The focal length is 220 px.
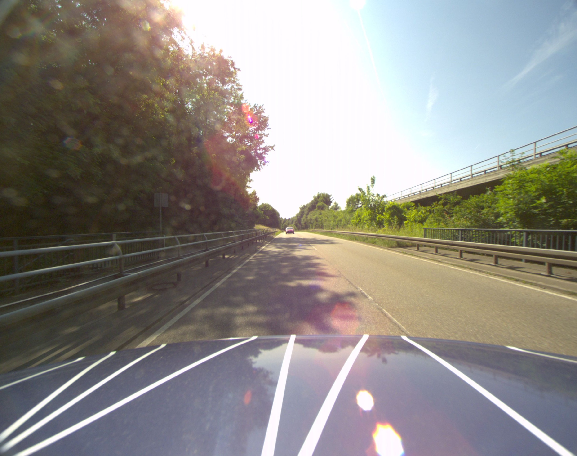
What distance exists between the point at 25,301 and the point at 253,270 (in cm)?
546

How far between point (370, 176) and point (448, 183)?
8.15 meters

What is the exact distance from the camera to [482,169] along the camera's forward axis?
54.1 ft

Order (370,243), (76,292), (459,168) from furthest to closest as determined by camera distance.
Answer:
(459,168) → (370,243) → (76,292)

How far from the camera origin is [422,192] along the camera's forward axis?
2425 cm

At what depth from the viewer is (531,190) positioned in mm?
6750

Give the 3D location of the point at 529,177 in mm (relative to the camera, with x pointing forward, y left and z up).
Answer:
(6736, -7736, 1608)

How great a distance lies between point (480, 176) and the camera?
16.5 metres

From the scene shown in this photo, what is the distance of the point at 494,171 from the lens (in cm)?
1533

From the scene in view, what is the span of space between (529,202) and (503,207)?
89 cm

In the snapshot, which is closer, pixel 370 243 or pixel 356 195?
pixel 370 243

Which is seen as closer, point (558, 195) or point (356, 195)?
point (558, 195)

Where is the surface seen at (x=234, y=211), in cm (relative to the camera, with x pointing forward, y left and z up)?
(2211, 552, 165)

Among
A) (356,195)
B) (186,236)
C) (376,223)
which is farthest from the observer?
(356,195)

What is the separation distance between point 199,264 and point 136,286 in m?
2.66

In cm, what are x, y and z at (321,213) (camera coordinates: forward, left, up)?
(5952, -910, 408)

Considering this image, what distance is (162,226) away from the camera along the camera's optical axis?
1550cm

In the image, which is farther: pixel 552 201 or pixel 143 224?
pixel 143 224

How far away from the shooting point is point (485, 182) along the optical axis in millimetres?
17005

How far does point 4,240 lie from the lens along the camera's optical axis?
923 centimetres

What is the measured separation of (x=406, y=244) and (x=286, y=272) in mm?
7836

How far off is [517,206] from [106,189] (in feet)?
55.3

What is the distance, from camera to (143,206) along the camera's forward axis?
1953cm
